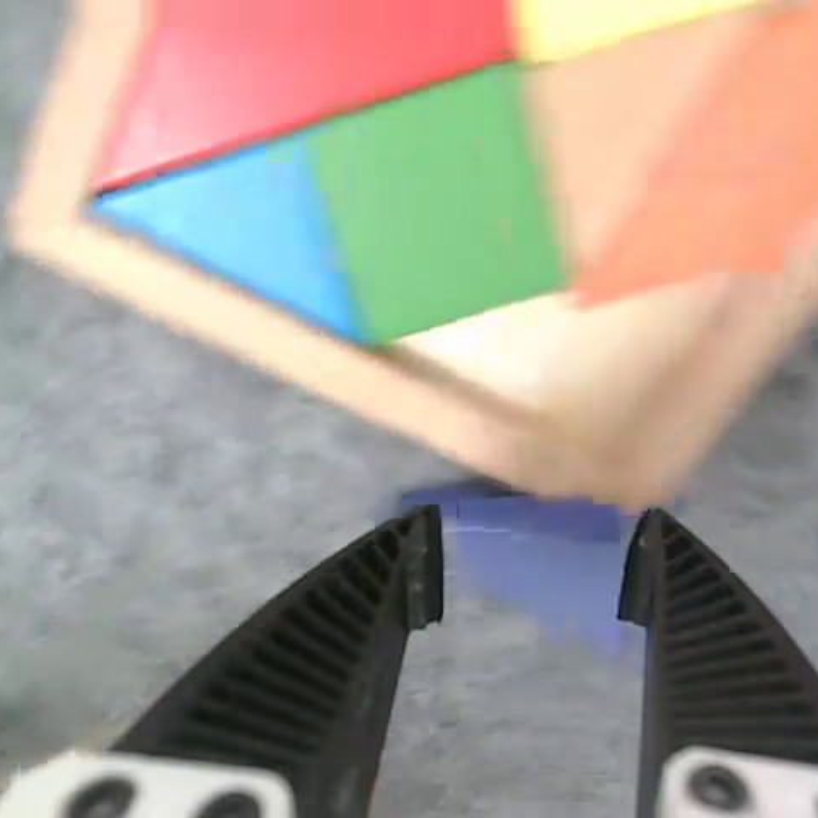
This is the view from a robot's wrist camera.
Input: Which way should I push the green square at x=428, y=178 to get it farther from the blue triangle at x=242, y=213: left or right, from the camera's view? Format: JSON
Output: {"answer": "right"}
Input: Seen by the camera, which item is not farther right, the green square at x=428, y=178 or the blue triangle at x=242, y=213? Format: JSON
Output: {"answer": "the blue triangle"}
